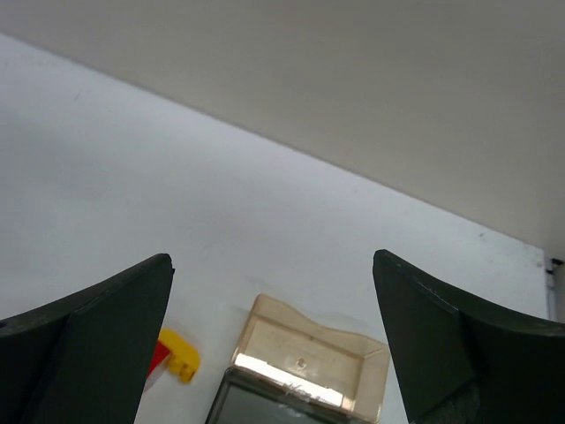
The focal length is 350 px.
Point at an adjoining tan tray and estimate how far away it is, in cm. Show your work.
Location: (336, 368)
Opposite edges: (243, 330), (384, 386)
Apparent span = sqrt((384 - 243)**2 + (386 - 330)**2) = 152 px
Actual span ~ 17.1 cm
Depth = focal length * actual span / apparent span = 350 * 17.1 / 152 = 39.4 cm
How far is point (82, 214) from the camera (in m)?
0.46
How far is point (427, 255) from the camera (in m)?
0.53
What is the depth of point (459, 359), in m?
0.08
